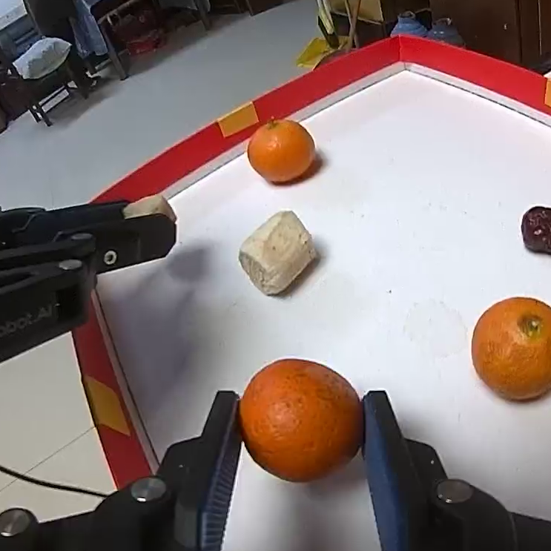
Which way should I push the wrinkled dark-red date to get it closer to the orange at column 297, row 410: right or left, from the camera's view?
Options: right | left
left
A vertical partition drawn in the image halfway between the orange at column 297, row 410 and the wrinkled dark-red date splits the picture in two. Which part holds the orange at column 297, row 410: left or right?
Options: right | left
left
Reading the picture downward from its upper edge, which comes last, the orange at column 297, row 410 or the wrinkled dark-red date?
Options: the orange | the wrinkled dark-red date
the orange
If the gripper always grabs whichever remaining object is closest to the camera, would it grab the orange at column 297, row 410 later than the wrinkled dark-red date?
Options: no | yes
no
If I pad the canvas so the tray at column 437, row 142 ends up centred, which side needs no padding, left or right?
Options: left | right
left
